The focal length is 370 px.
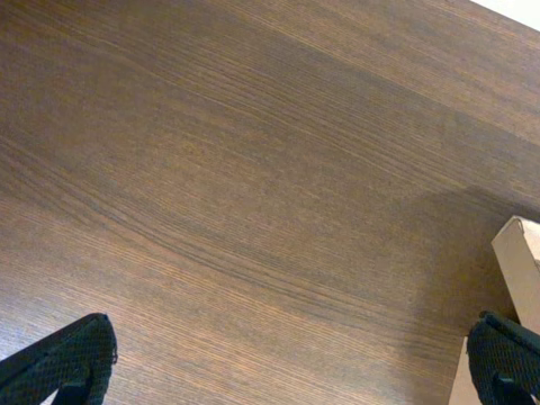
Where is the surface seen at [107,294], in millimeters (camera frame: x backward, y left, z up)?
(-361, 155, -88)

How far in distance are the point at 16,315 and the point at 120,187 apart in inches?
5.89

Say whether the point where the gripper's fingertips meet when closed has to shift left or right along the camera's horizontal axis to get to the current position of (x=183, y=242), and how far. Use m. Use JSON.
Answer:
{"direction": "left", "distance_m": 0.092}

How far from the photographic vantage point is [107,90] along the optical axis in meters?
0.397

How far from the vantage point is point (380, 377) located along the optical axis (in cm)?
35.5

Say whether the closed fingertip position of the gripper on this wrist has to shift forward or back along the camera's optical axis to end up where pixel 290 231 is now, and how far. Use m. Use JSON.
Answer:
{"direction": "forward", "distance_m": 0.283}

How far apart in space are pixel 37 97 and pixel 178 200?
0.181 m

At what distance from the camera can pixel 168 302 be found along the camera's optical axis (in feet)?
1.186

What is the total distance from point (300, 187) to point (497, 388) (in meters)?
0.312

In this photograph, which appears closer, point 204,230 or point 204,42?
point 204,230

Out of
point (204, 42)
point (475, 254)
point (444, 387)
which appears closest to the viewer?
point (444, 387)

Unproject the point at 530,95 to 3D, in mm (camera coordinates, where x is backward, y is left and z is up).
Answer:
(-416, -316, 131)

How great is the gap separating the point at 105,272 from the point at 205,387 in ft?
0.478

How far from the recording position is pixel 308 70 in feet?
1.345

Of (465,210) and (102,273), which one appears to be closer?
(102,273)

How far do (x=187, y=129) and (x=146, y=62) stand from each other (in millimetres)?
88

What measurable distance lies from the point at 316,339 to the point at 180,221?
180 mm

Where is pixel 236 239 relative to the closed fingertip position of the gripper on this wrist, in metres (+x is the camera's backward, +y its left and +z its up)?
(-0.280, 0.039, -0.003)

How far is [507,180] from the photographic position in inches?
15.61

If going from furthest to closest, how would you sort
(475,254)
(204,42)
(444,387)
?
(204,42)
(475,254)
(444,387)

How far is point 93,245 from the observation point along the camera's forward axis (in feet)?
1.209

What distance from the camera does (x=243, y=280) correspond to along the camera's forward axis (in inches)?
14.47

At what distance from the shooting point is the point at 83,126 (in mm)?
389

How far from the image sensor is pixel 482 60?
1.382 ft

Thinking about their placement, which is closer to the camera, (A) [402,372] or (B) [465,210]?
(A) [402,372]

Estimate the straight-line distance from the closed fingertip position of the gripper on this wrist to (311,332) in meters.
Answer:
0.285

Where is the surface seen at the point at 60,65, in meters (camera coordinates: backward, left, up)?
(-0.400, 0.220, 0.144)
